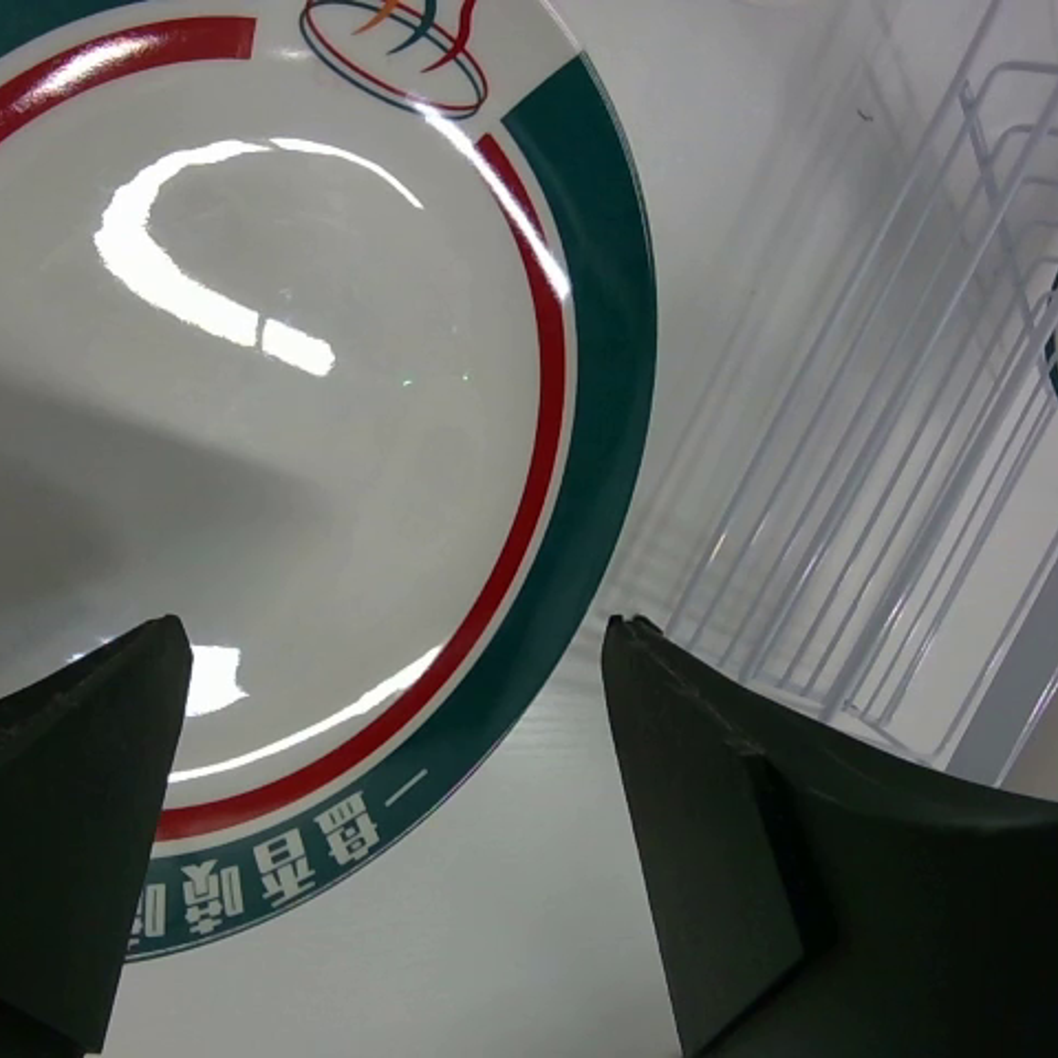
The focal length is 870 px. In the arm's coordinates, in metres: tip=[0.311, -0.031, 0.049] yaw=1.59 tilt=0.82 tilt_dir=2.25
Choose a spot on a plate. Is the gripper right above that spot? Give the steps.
Plate: at (228, 314)
Where the gripper would land: (259, 556)
Error right in the image ≈ -0.003 m
Error up in the image ≈ 0.051 m
Image right, in the arm's axes = (cos(yaw), sin(yaw)) = (cos(1.59), sin(1.59)) = (-0.019, 1.000)
Image up, in the arm's axes = (-sin(yaw), cos(yaw)) = (-1.000, -0.019)
Move = error right × image right + error up × image up = -0.003 × (-0.019, 1.000) + 0.051 × (-1.000, -0.019) = (-0.051, -0.004) m
Target = tip + move = (0.311, -0.031) + (-0.051, -0.004) = (0.260, -0.035) m
Length of the move = √((-0.051)² + (-0.004)²) = 0.051 m
Lined up (within 0.02 m)? 0.051 ≥ 0.02, so no
